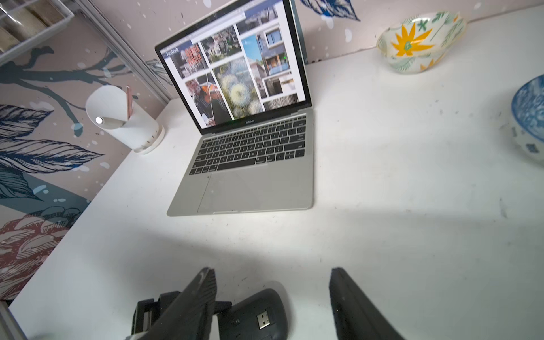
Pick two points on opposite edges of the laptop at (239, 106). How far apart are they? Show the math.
Real span ≈ 30.2 cm
Endpoints: (187, 110), (311, 101)
Span in the image = √((311 - 187)² + (110 - 101)²) = 124 px
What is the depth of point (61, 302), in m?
0.385
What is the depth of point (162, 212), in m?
0.413
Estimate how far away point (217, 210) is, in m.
0.348
